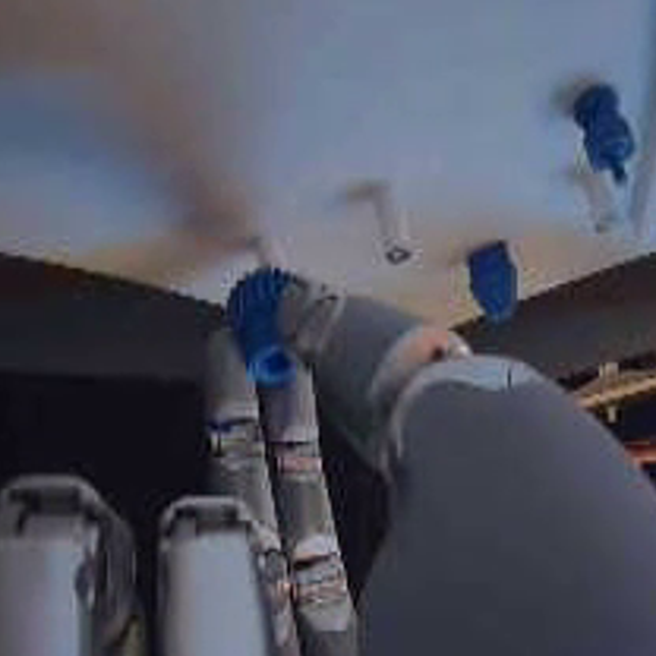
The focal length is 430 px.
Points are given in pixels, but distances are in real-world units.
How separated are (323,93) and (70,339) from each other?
0.138m

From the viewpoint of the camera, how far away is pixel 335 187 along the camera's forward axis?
5.02 inches

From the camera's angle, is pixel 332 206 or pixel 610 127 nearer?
pixel 610 127

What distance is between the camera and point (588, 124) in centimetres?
10.2

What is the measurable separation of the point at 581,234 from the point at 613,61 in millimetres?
96

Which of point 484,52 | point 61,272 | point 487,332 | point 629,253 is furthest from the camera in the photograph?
point 487,332

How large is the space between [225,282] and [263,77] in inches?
3.14

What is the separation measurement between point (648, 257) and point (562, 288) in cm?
5.4

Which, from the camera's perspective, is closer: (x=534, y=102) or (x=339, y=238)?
(x=534, y=102)

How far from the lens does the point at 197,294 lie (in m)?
0.162

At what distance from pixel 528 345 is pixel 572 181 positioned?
0.237 m

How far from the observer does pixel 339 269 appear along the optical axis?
0.172 meters

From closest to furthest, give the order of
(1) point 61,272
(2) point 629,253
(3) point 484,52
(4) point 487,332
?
(3) point 484,52
(1) point 61,272
(2) point 629,253
(4) point 487,332

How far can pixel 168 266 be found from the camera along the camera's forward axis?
5.54 inches

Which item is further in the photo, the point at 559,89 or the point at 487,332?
the point at 487,332

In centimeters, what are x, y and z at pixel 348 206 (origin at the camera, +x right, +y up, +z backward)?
(0.6, 3.1, -13.8)

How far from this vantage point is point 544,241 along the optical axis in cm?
17.7

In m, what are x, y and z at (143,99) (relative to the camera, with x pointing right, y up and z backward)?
(-0.039, 0.040, -0.085)

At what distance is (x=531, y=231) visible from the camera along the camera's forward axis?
0.550 feet

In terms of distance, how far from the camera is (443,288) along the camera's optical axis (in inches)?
8.13

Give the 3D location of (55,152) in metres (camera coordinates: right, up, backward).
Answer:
(-0.061, 0.035, -0.088)

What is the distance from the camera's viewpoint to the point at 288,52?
8.5cm

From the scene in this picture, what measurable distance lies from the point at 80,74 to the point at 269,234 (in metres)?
0.075
